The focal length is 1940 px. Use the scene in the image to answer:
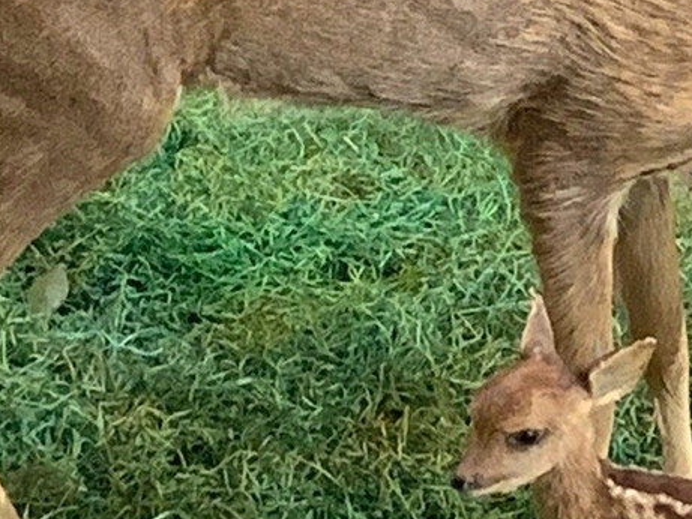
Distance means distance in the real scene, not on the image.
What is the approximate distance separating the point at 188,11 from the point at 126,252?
1.22 metres

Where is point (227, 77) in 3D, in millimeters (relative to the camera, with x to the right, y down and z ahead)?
(-199, -308, 3298)

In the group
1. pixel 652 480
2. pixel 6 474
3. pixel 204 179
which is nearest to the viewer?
pixel 652 480

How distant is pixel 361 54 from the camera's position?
321 centimetres

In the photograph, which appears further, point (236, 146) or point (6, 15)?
point (236, 146)

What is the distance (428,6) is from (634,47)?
351mm

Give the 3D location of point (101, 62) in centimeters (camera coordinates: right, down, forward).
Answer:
(-38, -31, 309)

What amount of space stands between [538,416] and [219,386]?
120 cm

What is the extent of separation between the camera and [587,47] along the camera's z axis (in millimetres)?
3205

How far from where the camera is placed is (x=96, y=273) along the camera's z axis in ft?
14.0

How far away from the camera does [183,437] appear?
3.88m

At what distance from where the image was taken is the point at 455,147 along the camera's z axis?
15.3ft

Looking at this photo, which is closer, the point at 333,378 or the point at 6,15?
the point at 6,15

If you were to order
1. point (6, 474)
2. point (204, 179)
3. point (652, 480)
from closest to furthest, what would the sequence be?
point (652, 480) < point (6, 474) < point (204, 179)

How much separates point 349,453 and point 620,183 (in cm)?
85

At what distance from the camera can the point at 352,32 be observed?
318 centimetres

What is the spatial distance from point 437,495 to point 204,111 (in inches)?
53.7

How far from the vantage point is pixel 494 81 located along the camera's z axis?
3248 millimetres

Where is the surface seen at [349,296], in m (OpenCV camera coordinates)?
(0.01, 0.08, 4.21)

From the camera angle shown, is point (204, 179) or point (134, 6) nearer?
point (134, 6)

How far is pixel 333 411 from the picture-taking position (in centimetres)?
394

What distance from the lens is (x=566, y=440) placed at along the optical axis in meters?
2.96

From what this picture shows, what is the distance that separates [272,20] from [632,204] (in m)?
0.90
